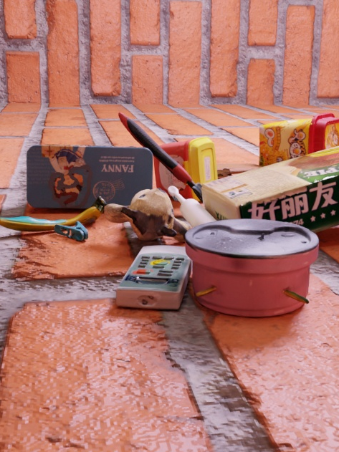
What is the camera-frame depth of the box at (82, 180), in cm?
90.0
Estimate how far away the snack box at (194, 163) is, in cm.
97.8
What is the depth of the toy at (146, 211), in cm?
76.2
